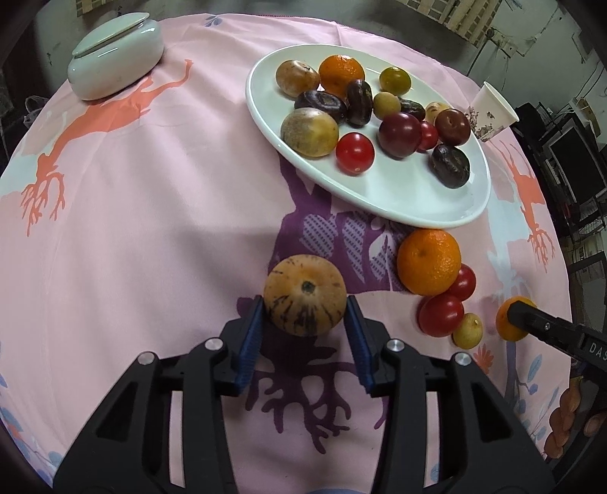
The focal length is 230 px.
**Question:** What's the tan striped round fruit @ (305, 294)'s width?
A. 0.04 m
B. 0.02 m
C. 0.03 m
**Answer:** A

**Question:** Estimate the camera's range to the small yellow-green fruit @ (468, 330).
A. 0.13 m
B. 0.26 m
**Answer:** A

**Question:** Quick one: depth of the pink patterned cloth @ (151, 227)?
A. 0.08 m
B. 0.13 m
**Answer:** B

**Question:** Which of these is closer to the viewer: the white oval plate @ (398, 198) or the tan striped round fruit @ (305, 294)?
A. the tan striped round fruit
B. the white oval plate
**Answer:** A

